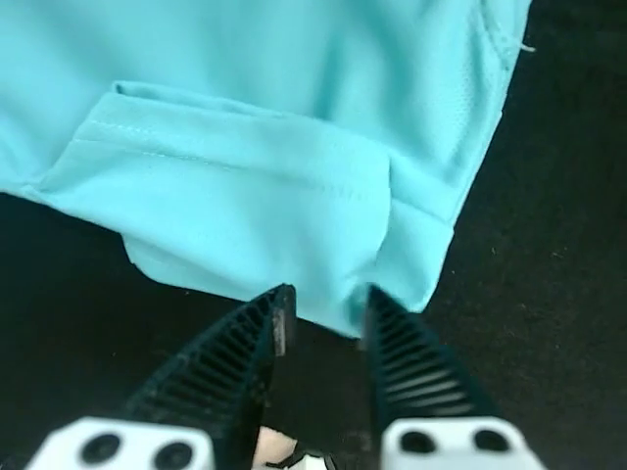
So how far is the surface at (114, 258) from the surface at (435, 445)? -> 14.6 centimetres
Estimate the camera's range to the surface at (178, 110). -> 13.9 centimetres
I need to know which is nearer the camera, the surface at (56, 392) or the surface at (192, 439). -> the surface at (192, 439)
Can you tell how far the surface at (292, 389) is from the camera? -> 20.4 centimetres
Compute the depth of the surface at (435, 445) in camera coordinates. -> 7.5 centimetres
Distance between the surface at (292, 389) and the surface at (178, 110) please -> 13.2 centimetres
